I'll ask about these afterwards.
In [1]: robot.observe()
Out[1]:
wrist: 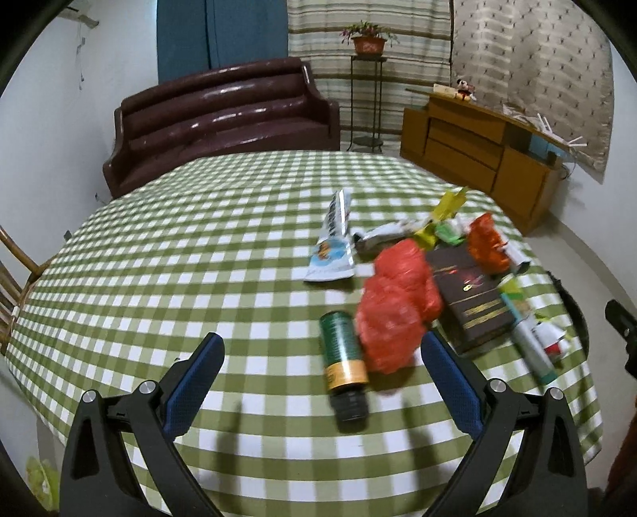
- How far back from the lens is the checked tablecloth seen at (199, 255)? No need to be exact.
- approximately 0.21 metres
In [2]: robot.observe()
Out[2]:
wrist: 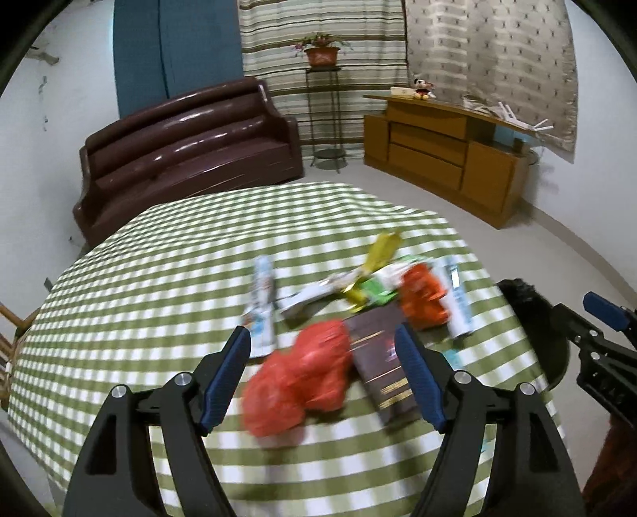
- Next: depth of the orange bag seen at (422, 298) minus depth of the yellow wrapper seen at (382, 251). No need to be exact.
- approximately -0.05 metres
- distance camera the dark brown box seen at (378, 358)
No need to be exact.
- approximately 0.14 metres
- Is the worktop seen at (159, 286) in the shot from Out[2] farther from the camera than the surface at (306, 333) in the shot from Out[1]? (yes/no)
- yes
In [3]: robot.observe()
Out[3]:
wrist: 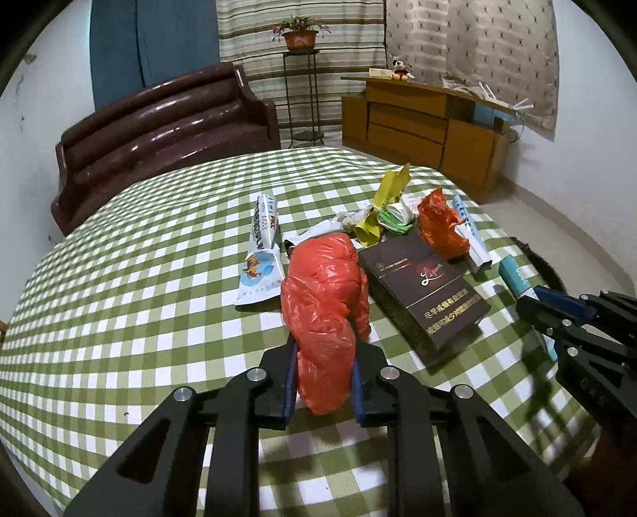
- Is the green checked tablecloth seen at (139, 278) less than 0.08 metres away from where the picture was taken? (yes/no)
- no
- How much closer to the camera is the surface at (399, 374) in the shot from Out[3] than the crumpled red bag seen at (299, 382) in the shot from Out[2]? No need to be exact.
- 0.05 metres
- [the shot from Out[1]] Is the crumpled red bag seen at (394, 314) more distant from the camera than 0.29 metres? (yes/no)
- no
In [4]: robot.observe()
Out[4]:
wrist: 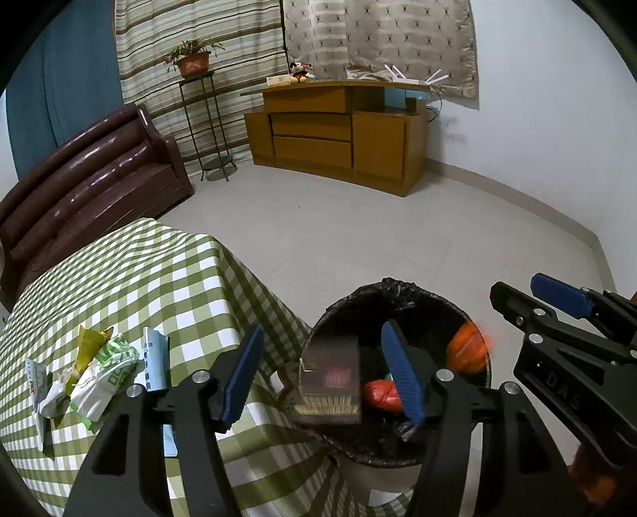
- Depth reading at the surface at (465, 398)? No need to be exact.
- approximately 0.06 metres
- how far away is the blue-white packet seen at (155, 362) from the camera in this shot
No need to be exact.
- approximately 0.12 metres
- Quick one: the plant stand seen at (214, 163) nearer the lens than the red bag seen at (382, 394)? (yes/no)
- no
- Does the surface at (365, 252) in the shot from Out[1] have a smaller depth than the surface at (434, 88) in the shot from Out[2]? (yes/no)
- yes
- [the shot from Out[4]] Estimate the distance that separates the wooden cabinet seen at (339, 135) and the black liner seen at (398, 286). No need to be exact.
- approximately 1.25 metres
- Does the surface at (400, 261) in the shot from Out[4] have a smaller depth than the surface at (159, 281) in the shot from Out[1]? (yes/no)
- no
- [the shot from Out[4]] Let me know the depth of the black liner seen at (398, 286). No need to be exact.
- approximately 0.29 metres
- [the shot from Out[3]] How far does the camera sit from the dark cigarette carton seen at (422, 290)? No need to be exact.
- approximately 0.12 metres
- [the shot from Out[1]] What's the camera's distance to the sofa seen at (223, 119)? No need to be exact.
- approximately 1.59 metres
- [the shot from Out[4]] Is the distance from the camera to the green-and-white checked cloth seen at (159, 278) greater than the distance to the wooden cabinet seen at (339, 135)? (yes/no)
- no
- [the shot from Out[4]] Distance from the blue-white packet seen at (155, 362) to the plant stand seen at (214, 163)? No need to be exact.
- approximately 2.05 metres
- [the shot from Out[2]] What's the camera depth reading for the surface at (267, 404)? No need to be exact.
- approximately 0.11 metres
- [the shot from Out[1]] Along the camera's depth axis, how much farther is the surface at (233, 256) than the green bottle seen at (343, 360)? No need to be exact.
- approximately 0.09 metres
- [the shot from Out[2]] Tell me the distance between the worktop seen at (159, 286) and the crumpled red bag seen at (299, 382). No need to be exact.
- approximately 0.24 metres
